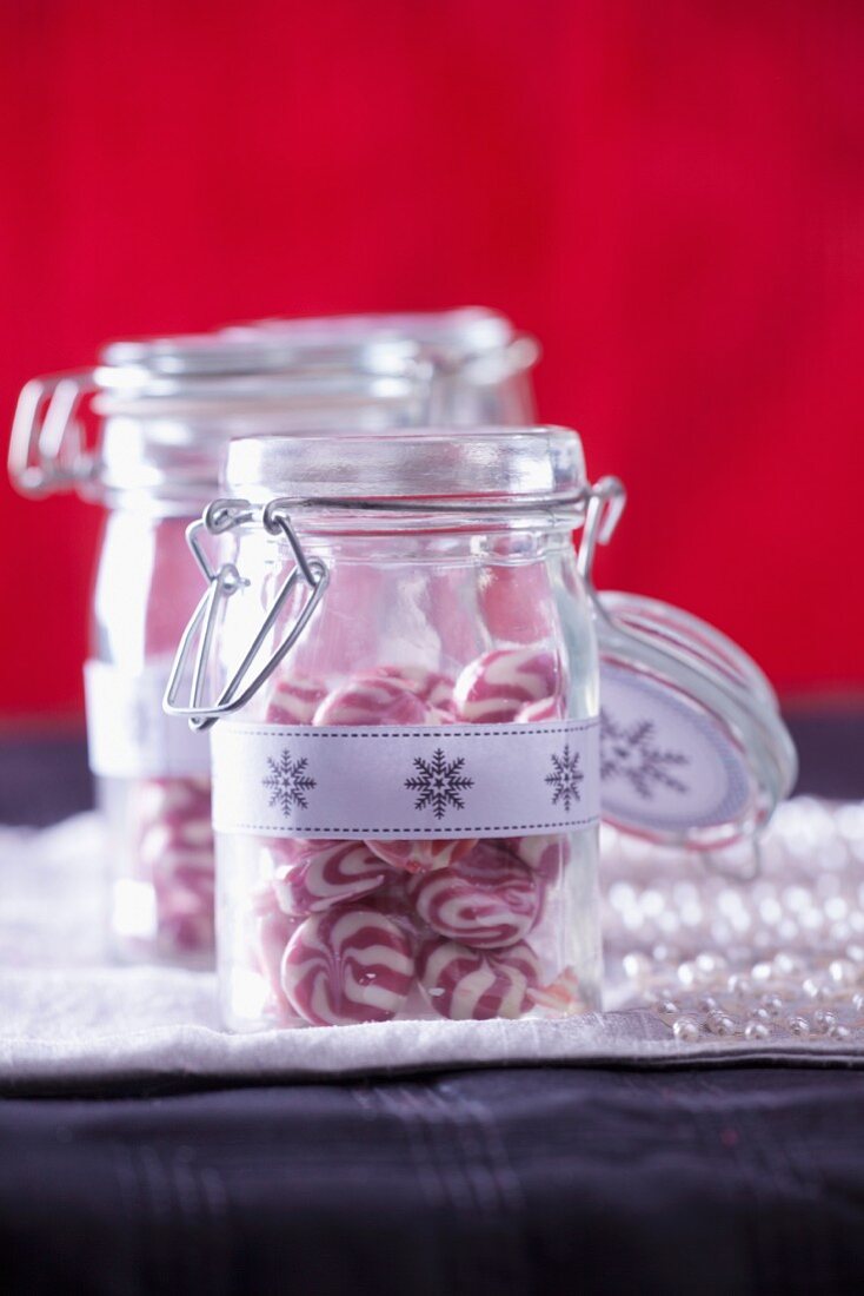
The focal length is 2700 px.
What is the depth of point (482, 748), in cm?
48.6
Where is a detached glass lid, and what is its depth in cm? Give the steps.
Pixel: (680, 716)
Opposite edges: (592, 494), (730, 844)
Size in the image = √((730 − 592)² + (844 − 494)²) = 376 px
True size ≈ 7.6 cm
Depth = focal length × true size ÷ size in the image = 2700 × 7.6 ÷ 376 = 54.6 cm
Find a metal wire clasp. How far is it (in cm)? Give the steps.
Pixel: (224, 590)
Opposite edges: (198, 727), (276, 500)
Size in the image = √((276 − 198)² + (727 − 500)²) = 240 px
True size ≈ 4.4 cm
Depth = focal length × true size ÷ size in the image = 2700 × 4.4 ÷ 240 = 49.5 cm
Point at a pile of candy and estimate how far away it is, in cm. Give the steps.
Pixel: (417, 886)
Opposite edges: (389, 1019), (472, 661)
Size in the image = √((472 − 389)² + (1019 − 661)²) = 367 px
True size ≈ 6.6 cm
Depth = focal length × true size ÷ size in the image = 2700 × 6.6 ÷ 367 = 48.6 cm
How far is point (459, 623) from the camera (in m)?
0.500
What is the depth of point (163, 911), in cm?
59.2
